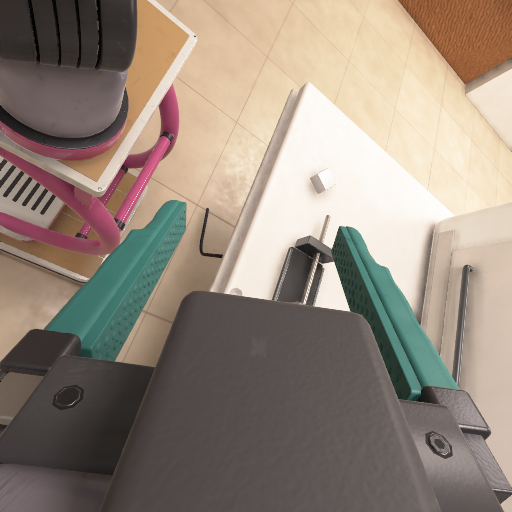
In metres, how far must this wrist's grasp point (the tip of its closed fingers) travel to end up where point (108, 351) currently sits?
0.102

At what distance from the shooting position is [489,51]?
10.489 ft

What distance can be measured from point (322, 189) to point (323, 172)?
50 mm

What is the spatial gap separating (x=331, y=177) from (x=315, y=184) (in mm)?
53

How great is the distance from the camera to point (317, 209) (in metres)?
0.931

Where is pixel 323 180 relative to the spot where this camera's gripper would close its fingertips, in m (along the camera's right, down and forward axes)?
(0.195, -0.206, 0.741)

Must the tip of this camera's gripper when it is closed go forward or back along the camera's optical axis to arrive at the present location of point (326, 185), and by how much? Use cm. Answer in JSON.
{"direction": "forward", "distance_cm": 74.4}

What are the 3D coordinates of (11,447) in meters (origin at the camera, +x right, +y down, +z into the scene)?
(-0.037, 0.029, 0.047)

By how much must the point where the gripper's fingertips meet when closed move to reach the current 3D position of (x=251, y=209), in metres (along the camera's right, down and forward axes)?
(-0.016, -0.117, 0.714)

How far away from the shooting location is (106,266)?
10.4cm

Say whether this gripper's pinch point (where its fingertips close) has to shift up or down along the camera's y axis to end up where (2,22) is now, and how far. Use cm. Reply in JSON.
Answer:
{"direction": "up", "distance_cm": 17.5}

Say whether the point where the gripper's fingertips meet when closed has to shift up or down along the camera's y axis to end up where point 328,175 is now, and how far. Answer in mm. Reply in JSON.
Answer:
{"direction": "up", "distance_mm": 225}

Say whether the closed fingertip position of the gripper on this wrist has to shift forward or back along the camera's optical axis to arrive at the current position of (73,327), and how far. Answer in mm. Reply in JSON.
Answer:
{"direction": "back", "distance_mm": 88}

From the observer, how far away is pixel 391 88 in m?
2.763

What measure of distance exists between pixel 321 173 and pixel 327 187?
4.4 cm

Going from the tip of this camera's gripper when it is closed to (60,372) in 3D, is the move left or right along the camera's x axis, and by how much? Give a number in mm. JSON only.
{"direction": "left", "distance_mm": 40}

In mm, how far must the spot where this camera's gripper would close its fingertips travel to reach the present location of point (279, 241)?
676

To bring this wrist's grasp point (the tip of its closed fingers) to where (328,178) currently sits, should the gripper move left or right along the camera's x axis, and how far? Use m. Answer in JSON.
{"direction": "right", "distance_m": 0.213}

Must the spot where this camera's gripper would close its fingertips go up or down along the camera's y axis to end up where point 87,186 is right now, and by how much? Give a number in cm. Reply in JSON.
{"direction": "up", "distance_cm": 8.8}

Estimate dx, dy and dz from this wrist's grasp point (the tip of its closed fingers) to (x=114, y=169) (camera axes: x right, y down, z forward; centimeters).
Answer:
(-22.4, -12.0, 31.5)
